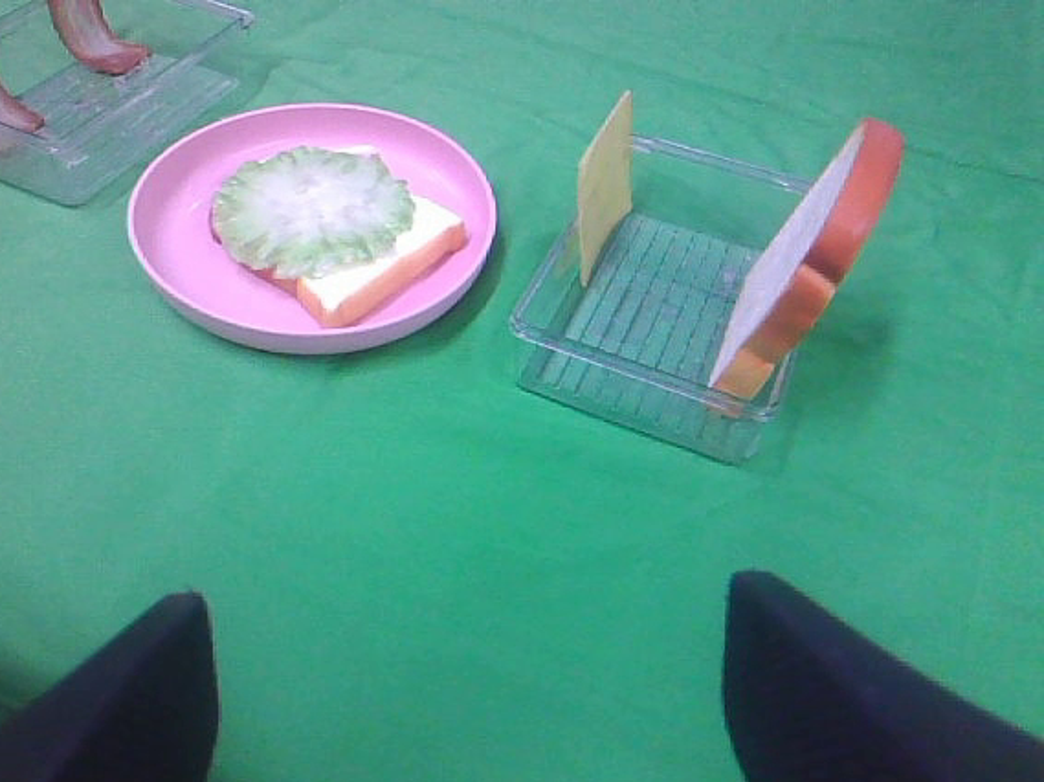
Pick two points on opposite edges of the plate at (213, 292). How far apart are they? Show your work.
True span ≈ 19.9 cm
Edge pixels: (129, 228), (494, 228)
Span in pixels = 494 − 129 = 365 px
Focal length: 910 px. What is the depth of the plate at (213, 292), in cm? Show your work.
Depth = focal length × true span ÷ span in pixels = 910 × 19.9 ÷ 365 = 49.6 cm
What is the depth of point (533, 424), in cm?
46.2
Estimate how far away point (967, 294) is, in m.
0.54
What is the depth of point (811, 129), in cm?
65.4
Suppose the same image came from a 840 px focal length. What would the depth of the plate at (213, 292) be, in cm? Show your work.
Depth = focal length × true span ÷ span in pixels = 840 × 19.9 ÷ 365 = 45.8 cm
